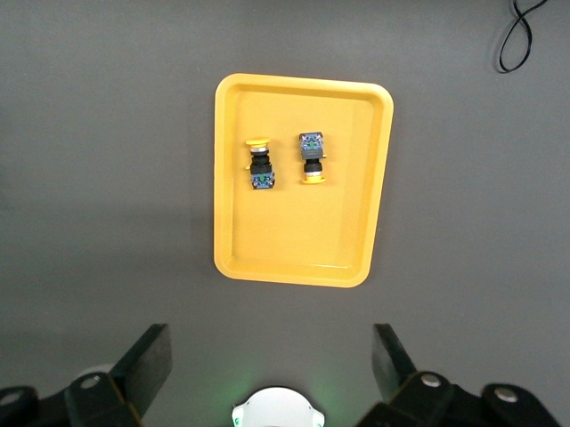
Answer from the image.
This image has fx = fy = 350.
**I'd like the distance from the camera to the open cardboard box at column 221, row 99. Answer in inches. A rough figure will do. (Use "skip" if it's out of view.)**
skip

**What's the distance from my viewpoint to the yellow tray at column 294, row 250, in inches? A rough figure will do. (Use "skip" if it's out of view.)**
24 inches.

